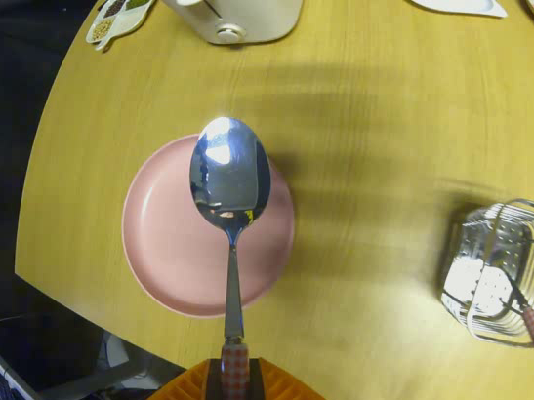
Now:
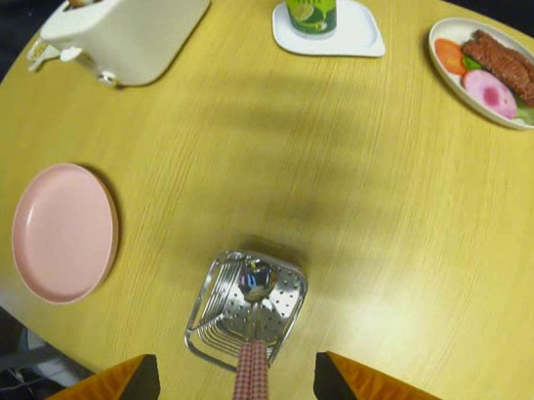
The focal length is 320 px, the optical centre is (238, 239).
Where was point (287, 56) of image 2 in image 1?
[424, 12]
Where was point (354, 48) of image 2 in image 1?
[479, 8]
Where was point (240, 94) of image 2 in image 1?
[396, 46]
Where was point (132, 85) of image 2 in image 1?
[256, 41]
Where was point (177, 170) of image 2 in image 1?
[354, 129]
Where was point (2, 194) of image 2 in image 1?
[90, 191]
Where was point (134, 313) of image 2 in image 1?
[322, 312]
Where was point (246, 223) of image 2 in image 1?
[454, 184]
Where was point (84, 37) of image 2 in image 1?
out of view
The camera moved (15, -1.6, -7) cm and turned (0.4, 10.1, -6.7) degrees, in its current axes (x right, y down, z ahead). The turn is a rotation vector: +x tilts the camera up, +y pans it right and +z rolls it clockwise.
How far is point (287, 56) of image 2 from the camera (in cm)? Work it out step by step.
Match in image 1: (424, 12)
Lens distortion: too large to triangulate
Depth ≈ 34.7 cm
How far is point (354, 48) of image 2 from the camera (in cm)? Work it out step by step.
Match in image 1: (479, 8)
Lens distortion: too large to triangulate
Depth ≈ 31.4 cm
